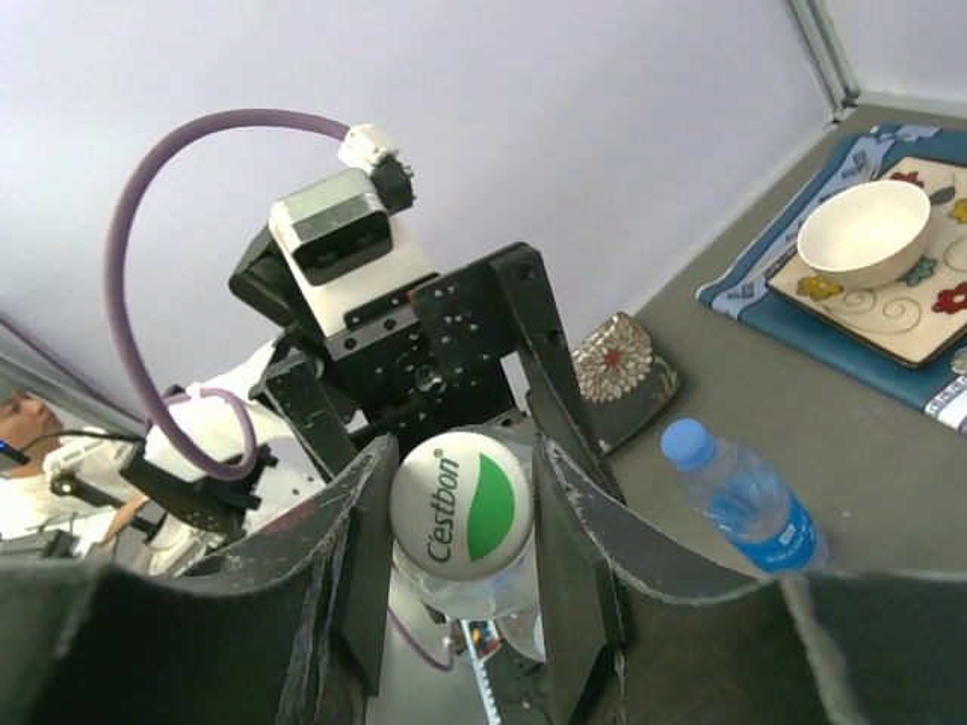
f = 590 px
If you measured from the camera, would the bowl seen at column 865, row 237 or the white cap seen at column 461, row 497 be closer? the white cap
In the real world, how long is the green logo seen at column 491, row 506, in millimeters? 18 mm
